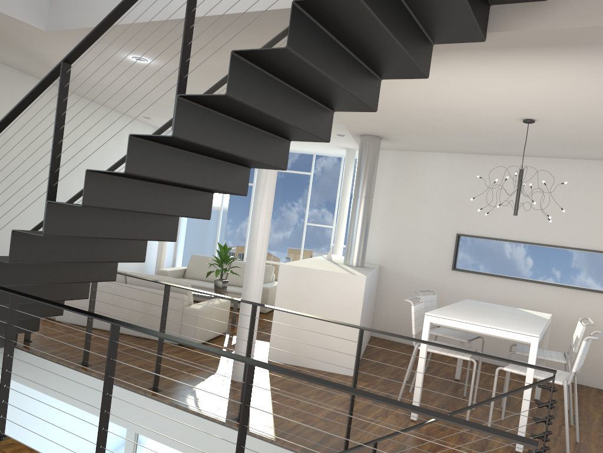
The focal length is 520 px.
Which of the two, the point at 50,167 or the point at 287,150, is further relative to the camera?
the point at 287,150

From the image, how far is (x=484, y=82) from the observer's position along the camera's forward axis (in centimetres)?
317

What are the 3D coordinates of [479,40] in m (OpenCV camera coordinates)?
(0.83, -0.92, 2.42)

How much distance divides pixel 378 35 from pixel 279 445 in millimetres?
2147

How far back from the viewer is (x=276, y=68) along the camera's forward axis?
213 cm

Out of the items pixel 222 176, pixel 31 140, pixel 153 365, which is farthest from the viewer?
pixel 31 140

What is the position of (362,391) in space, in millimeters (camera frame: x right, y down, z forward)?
(193, 481, 1656)

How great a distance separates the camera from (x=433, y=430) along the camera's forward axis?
3.37m

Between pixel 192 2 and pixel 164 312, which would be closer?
pixel 192 2

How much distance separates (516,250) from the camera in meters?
5.53

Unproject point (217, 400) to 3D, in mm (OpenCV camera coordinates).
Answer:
(-548, 1042, 3406)

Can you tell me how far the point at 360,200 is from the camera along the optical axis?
17.6 feet

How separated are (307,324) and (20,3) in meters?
3.26

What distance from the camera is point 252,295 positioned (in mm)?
3815

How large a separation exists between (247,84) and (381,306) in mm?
4421

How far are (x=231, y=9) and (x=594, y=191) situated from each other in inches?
156

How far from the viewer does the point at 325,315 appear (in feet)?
14.5

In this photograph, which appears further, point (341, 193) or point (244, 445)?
point (341, 193)

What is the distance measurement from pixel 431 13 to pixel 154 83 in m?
3.67

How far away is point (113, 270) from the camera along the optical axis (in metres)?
3.50

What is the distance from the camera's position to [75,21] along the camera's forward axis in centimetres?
381

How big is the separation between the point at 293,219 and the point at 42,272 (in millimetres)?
6176

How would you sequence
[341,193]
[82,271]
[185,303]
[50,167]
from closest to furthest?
[50,167] → [82,271] → [185,303] → [341,193]
